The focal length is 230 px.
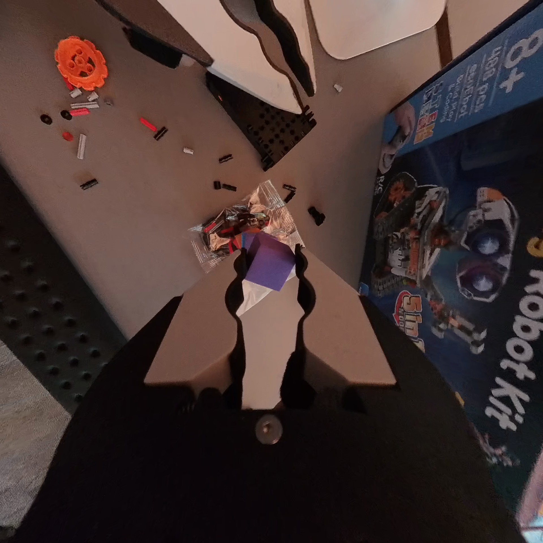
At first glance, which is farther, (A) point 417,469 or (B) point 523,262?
(B) point 523,262

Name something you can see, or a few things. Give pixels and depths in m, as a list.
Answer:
- orange gear (80, 67): 0.208 m
- table (141, 205): 0.254 m
- purple foam cube (269, 265): 0.136 m

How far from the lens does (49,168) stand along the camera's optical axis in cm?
22.8

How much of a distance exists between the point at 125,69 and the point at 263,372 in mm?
387

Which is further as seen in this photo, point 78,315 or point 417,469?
point 78,315

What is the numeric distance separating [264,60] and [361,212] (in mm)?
232

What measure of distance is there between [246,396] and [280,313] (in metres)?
0.138

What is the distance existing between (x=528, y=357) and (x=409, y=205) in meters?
0.159

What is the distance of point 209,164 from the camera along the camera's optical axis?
0.259m

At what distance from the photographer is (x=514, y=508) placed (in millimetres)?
140

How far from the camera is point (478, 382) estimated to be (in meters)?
0.163

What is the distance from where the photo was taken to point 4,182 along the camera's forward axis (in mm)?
213

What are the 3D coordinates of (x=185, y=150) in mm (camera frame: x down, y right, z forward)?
(-131, -93, 247)

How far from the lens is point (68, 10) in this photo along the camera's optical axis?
0.675 ft

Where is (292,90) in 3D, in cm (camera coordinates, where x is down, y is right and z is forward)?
(-10.9, 1.3, 13.7)

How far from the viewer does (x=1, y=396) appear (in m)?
0.928

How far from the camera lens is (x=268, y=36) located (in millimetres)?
242
